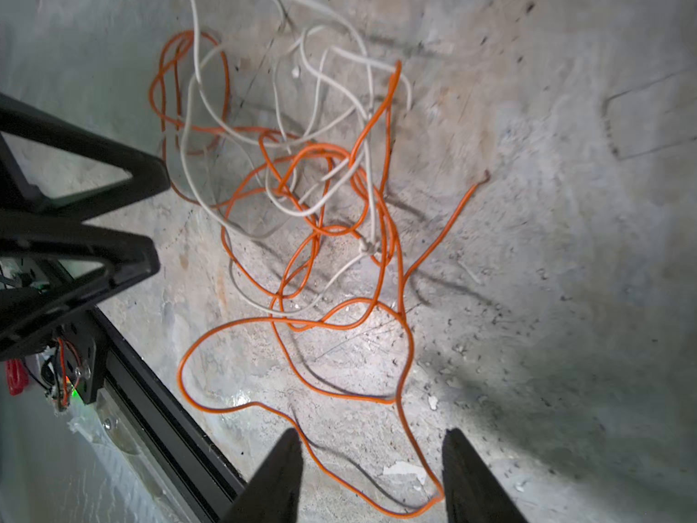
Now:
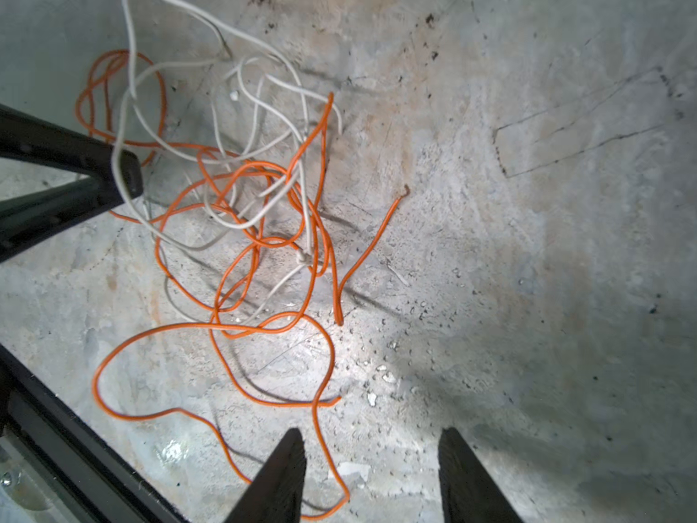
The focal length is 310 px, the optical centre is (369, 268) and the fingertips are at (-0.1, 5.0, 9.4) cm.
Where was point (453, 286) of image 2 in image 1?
[537, 288]
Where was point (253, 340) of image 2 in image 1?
[312, 330]
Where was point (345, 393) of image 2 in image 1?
[403, 392]
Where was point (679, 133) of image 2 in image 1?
out of view
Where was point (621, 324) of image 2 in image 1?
out of view
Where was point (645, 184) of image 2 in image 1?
out of view
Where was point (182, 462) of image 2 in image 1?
[245, 433]
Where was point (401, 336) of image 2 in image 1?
[470, 340]
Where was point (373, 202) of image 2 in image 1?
[443, 188]
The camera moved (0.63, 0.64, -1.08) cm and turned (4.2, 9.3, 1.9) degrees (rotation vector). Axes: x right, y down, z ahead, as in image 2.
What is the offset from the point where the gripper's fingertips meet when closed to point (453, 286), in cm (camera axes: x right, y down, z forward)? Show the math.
Same point in image 1: (537, 288)
Lens distortion: small
Without the rotation = (537, 288) rotated by (-4.2, -9.3, -1.9) degrees = (478, 304)
Parallax in x = 478 - 453 = 25 px
Pixels from centre = 478 - 369 = 109 px
Depth = (focal length * move right - pixels from centre * move ahead) / parallax = (310 * 0.63 - 109 * (-1.08)) / 25 = (195.3 - (-117.72)) / 25 = 313.02 / 25 = 12.5 cm
Right of the camera = (x - centre x) * depth / focal length = (453 - 369) * 12.5 / 310 = 3.4 cm
Down from the camera = (y - centre y) * depth / focal length = (286 - 268) * 12.5 / 310 = 0.7 cm
From the fingertips = (right, down, depth) - fingertips = (3.4, 0.7, 12.5) - (-0.1, 5.0, 9.4) = (3.5, -4.3, 3.1) cm
If I closed now, would that point be between the fingertips? no
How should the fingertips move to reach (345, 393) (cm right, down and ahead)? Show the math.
Same point in image 1: (403, 392)
Lens distortion: small
Without the rotation = (403, 392) rotated by (-4.2, -9.3, -1.9) degrees = (357, 418)
Parallax in y = 418 - 393 = 25 px
Pixels from centre = 418 - 268 = 150 px
Depth = (focal length * move down - pixels from centre * move ahead) / parallax = (310 * 0.64 - 150 * (-1.08)) / 25 = (198.4 - (-162)) / 25 = 360.4 / 25 = 14.4 cm
Right of the camera ≈ -1.1 cm
Down from the camera ≈ 5.4 cm
From the fingertips = (right, down, depth) - fingertips = (-1.1, 5.4, 14.4) - (-0.1, 5.0, 9.4) = (-1.0, 0.4, 5.0) cm
If I closed now, would that point be between the fingertips? no
